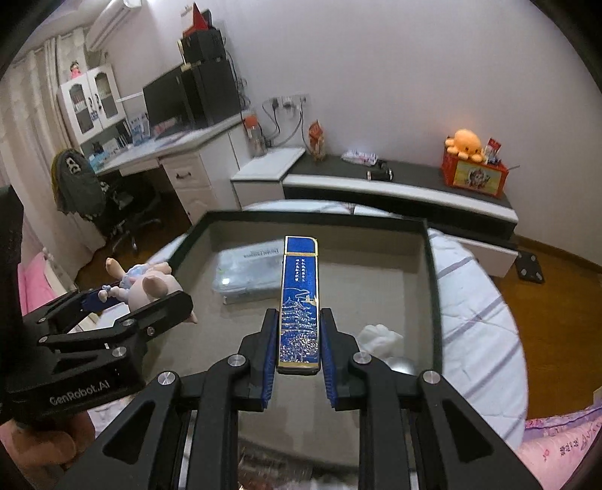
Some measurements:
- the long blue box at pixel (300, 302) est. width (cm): 1.9
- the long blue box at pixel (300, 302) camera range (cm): 11.4
